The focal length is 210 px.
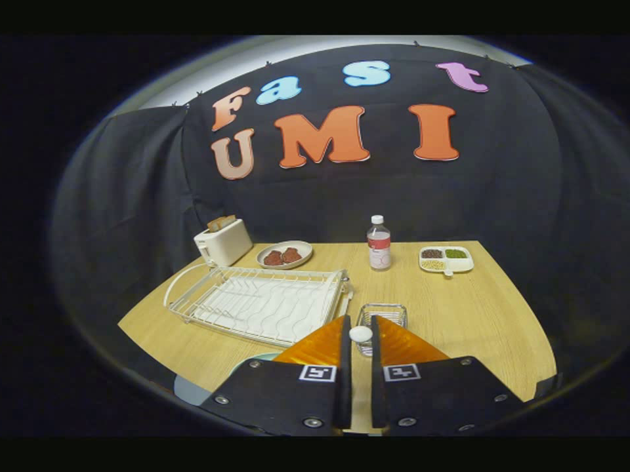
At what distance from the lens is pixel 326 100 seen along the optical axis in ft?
1.99

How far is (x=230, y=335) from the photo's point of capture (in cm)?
42.3

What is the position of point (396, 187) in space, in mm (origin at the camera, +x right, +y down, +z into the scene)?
(265, -190, 661)

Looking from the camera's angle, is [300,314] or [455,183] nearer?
[300,314]

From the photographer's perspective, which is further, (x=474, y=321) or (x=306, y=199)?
(x=306, y=199)

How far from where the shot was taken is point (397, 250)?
639mm

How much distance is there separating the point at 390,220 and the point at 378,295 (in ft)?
1.15

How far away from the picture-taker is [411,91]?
0.49 metres

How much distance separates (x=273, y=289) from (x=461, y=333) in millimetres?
468

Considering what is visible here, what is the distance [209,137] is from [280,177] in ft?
1.61

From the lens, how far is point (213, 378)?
0.30 meters

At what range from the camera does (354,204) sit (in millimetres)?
742

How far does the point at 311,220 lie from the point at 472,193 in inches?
23.86

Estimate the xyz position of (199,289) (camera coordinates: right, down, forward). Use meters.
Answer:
(-0.390, 0.191, 0.617)

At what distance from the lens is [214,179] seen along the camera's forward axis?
0.94m

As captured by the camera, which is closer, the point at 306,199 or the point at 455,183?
the point at 455,183

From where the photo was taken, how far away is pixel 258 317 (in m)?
0.46

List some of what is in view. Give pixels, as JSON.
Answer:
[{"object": "white spoon", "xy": [359, 334]}]
